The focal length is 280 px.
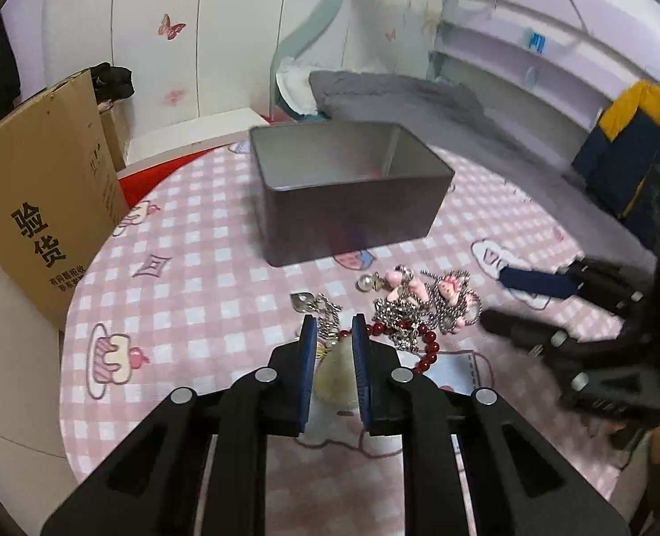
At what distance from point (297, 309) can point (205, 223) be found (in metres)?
0.11

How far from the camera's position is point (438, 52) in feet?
4.44

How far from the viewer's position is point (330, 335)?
0.17m

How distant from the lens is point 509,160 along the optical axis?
0.87m

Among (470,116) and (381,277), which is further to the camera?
(470,116)

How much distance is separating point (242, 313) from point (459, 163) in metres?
0.35

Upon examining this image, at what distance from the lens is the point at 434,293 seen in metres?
0.19

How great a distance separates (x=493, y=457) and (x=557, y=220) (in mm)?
939

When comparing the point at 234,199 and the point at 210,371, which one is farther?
the point at 234,199

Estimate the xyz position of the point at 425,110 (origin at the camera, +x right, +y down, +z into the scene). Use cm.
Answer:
(43.2, -71.0, 105.6)

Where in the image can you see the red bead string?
(429, 349)

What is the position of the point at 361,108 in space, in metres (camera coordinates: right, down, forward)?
(0.122, -0.622, 0.949)

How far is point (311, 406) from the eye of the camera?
13.8 cm

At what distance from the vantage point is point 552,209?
68.5 cm

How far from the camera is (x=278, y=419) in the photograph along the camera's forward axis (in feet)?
0.22

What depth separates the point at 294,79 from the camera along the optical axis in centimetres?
108.0

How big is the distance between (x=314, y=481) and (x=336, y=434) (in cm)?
3.0

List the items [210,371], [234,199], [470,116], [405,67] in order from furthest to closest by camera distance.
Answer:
[405,67] → [470,116] → [234,199] → [210,371]
